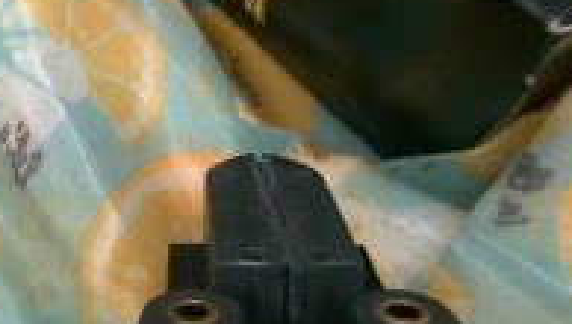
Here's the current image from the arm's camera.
Question: If you measured from the camera, would the point at x=402, y=107 or the point at x=175, y=272 be closer?
Answer: The point at x=175, y=272

Question: Distance of the point at x=272, y=301 from the lens?
Answer: 0.078 m

Question: Please compute the straight-line distance between the point at x=175, y=272 and the point at x=414, y=107.
Answer: 0.057 m

Question: The point at x=414, y=107 is how far from the camera?
Answer: 0.120 m

Question: How far from the point at x=479, y=319 is the point at x=402, y=107?
Answer: 0.041 m

Question: Camera-to-point at x=378, y=54 range?
Answer: 0.117 m

